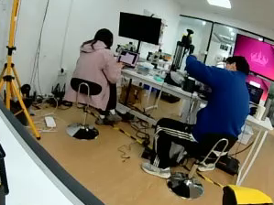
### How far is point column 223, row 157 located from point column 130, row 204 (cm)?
approx. 144 centimetres

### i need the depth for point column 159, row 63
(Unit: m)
approx. 2.68 metres

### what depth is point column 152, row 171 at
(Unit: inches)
approx. 66 inches

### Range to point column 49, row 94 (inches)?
approx. 110 inches

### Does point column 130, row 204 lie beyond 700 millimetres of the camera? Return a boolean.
true

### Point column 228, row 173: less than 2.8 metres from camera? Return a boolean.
true

